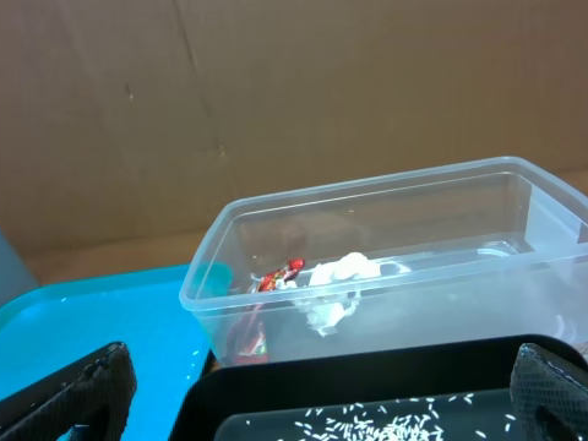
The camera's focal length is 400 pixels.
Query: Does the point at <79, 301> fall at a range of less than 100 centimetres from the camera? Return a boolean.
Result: True
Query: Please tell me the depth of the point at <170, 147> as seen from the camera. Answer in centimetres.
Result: I'd say 61.0 centimetres.
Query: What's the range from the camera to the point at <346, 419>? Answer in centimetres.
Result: That's 28.3 centimetres.
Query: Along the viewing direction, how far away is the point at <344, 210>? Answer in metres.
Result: Roughly 0.441 metres from the viewpoint.
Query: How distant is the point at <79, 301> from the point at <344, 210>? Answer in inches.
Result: It's about 14.2 inches.
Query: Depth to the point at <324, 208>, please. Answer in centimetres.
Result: 44.0 centimetres from the camera.
